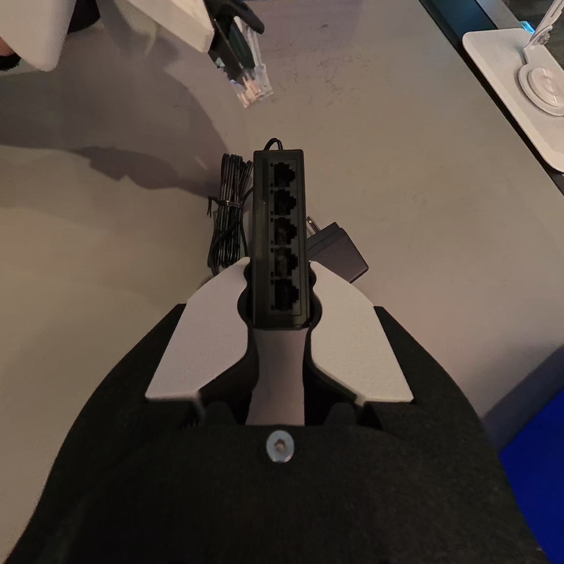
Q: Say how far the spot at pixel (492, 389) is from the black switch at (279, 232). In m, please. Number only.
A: 0.217
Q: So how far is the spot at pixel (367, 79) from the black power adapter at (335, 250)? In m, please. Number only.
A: 0.225
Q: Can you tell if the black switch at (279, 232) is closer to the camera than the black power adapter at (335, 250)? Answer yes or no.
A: Yes
